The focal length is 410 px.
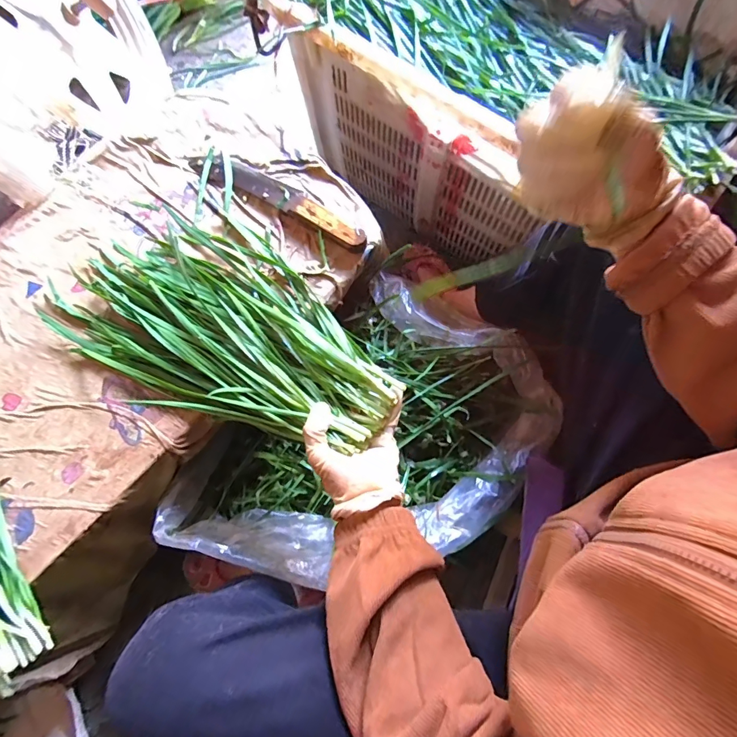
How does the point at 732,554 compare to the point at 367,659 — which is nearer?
the point at 732,554

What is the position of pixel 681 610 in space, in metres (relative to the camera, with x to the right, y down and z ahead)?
(0.129, 0.100, 0.169)

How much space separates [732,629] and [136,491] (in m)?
0.523

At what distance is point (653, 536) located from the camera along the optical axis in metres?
0.203

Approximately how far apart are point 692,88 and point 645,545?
0.712 metres

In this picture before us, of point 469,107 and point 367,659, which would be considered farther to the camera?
point 469,107

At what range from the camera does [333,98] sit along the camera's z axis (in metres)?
0.688

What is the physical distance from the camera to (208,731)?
0.274 metres

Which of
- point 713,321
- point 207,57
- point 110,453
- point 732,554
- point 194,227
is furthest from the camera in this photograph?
point 207,57

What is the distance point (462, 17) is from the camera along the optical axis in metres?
0.674

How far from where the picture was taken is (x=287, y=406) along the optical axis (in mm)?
416

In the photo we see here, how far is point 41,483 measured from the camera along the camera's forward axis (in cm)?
47.3

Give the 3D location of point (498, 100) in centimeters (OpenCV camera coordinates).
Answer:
(19.6, -40.3, 62.0)

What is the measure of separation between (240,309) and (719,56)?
834mm

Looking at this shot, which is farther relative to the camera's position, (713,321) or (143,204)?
(143,204)

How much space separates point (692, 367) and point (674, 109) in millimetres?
407

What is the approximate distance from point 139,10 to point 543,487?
127.6 cm

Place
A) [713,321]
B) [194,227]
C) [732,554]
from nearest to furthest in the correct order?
[732,554] < [713,321] < [194,227]

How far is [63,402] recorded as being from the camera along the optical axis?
49.7 centimetres

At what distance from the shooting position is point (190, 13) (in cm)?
108.0

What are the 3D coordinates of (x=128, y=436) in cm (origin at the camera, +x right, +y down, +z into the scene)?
(-28.0, 8.0, 48.2)

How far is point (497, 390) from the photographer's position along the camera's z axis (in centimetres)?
62.5

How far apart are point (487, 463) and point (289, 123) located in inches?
35.30
